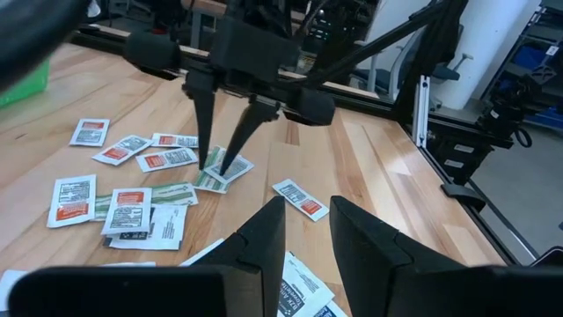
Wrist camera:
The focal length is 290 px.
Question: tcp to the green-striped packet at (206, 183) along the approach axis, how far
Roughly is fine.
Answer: 7 in

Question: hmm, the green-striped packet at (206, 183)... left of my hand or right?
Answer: left

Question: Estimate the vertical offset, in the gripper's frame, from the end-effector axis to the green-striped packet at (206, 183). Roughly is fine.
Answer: 3 in down

